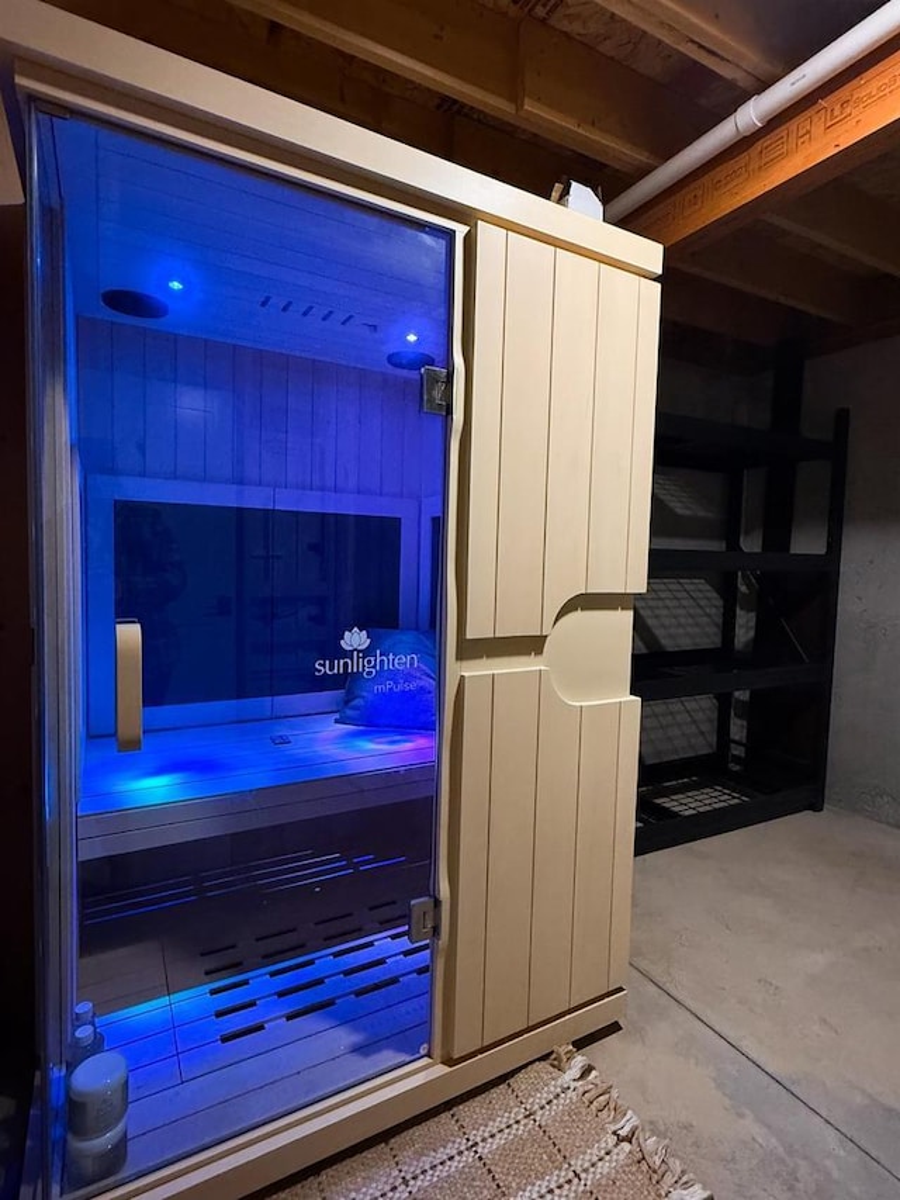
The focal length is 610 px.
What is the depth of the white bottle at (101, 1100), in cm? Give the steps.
Edge pixels: (98, 1053), (98, 1137)
True size: about 14.1 cm
Size in pixels = 1137 - 1053 = 84 px
Depth = focal length * true size / size in pixels = 610 * 14.1 / 84 = 102.4 cm
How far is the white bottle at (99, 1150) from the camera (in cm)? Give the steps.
Edge pixels: (124, 1118), (69, 1186)
True size: about 14.2 cm
Size in pixels = sqrt((124 - 69)^2 + (1186 - 1118)^2) = 87 px
Depth = focal length * true size / size in pixels = 610 * 14.2 / 87 = 99.6 cm
